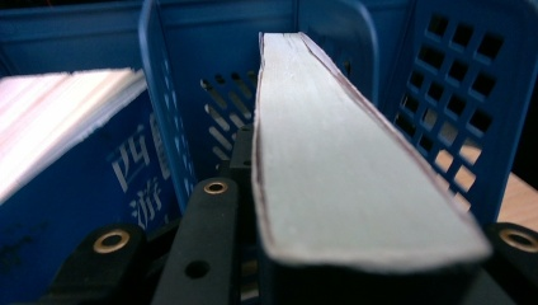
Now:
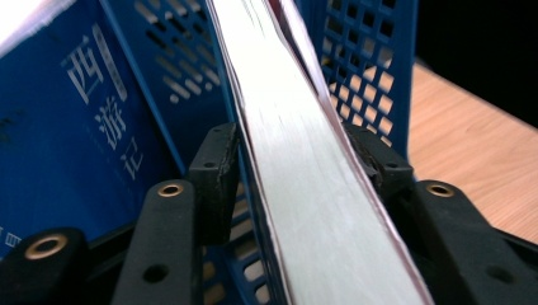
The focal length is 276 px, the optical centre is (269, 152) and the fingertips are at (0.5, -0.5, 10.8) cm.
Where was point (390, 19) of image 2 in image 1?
[484, 108]
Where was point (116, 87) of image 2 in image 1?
[161, 167]
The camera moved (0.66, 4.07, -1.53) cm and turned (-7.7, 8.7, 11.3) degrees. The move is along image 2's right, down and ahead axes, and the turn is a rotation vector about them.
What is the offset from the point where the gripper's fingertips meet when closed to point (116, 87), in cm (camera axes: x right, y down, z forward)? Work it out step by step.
Same point in image 1: (161, 167)
Lens distortion: small
Without the rotation = (161, 167) rotated by (7.7, -8.7, -11.3) degrees = (112, 156)
Shift in y = 156 - 87 = 69 px
Pixels from centre = 156 - 152 = 4 px
Depth = (focal length * move down - pixels from centre * move ahead) / shift = (276 * 4.07 - 4 * (-1.53)) / 69 = (1123.32 - (-6.12)) / 69 = 1129.44 / 69 = 16.4 cm
Right of the camera = (x - centre x) * depth / focal length = (116 - 269) * 16.4 / 276 = -9.1 cm
Down from the camera = (y - centre y) * depth / focal length = (87 - 152) * 16.4 / 276 = -3.9 cm
From the fingertips = (right, down, depth) - fingertips = (-9.1, -3.9, 16.4) - (0.5, -0.5, 10.8) = (-9.6, -3.4, 5.6) cm
Between the fingers? no
